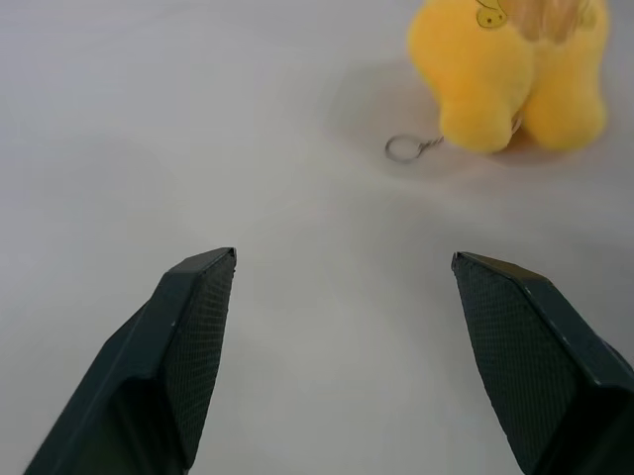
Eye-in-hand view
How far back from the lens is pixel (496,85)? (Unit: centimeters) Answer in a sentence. The camera sees pixel (496,85) at a depth of 17.5 cm.
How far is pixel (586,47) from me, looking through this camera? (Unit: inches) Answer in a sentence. From where the picture was taken, pixel (586,47) is about 6.9 in away.
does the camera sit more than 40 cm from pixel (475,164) No
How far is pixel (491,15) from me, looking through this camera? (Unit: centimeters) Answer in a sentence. Pixel (491,15) is at a depth of 17.1 cm.
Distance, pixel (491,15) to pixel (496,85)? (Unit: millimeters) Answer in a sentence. The distance separating pixel (491,15) and pixel (496,85) is roughly 30 mm.
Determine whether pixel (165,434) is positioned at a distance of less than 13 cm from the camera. Yes
